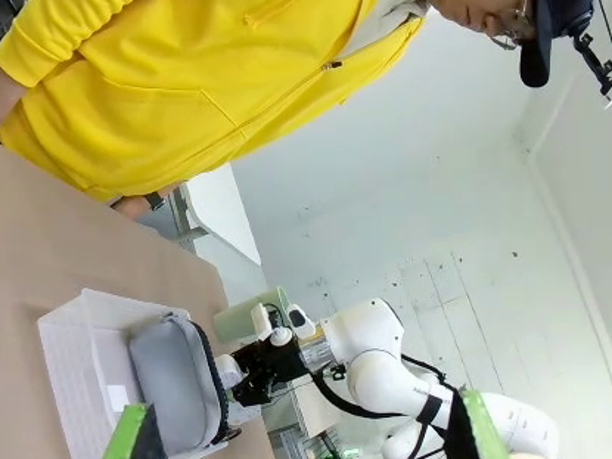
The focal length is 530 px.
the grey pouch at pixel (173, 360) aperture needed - 4.2 in
